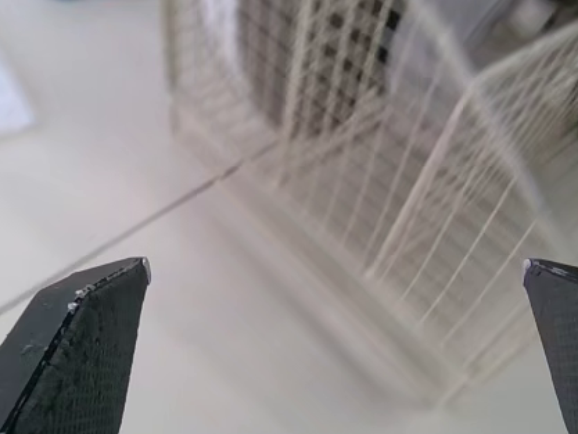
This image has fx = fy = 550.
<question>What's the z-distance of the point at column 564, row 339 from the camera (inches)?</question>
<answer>3.4 in.</answer>
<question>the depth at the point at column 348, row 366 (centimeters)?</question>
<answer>24.9 cm.</answer>
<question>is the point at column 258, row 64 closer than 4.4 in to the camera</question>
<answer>No.</answer>
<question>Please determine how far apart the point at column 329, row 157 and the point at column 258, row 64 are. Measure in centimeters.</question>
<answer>9.3 cm.</answer>
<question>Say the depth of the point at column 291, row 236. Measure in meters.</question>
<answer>0.290 m.</answer>
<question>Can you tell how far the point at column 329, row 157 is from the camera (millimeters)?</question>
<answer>325 mm.</answer>
